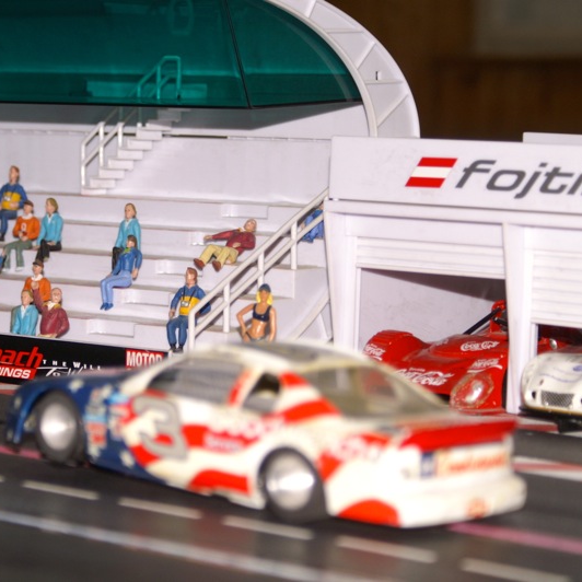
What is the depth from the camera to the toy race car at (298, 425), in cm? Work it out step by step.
Edge pixels: (6, 422), (513, 441)
Real span across the line of sight ≈ 19.3 cm
Apparent span = √((513 − 6)² + (441 − 422)²) = 507 px
Focal length ≈ 2180 px
Distance = focal length × real span / apparent span = 2180 × 19.3 / 507 = 83.0 cm
